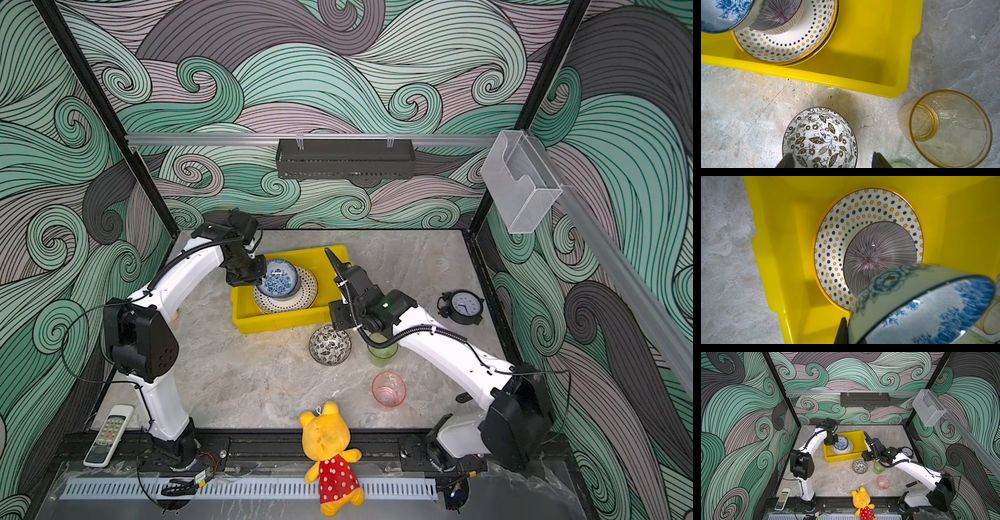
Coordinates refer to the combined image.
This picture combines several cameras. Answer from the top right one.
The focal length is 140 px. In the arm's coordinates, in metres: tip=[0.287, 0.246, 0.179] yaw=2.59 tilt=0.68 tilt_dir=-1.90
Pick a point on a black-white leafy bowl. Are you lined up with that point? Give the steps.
Black-white leafy bowl: pixel (821, 148)
Where the gripper would land if lowered vertically: (845, 131)
Error right in the picture ~ -0.047 m
Error up in the picture ~ -0.032 m
Picture right, in the arm's axes = (cos(yaw), sin(yaw)) = (cos(2.59), sin(2.59)) = (-0.852, 0.524)
Picture up, in the arm's axes = (-sin(yaw), cos(yaw)) = (-0.524, -0.852)
Move = error right * picture right + error up * picture up = -0.047 * (-0.852, 0.524) + (-0.032) * (-0.524, -0.852) = (0.057, 0.003) m
New position = tip + move = (0.287, 0.246) + (0.057, 0.003) = (0.344, 0.249) m
Distance to move = sqrt(0.057**2 + 0.003**2) = 0.057 m
Lined up (within 0.02 m)? 0.057 >= 0.02, so no
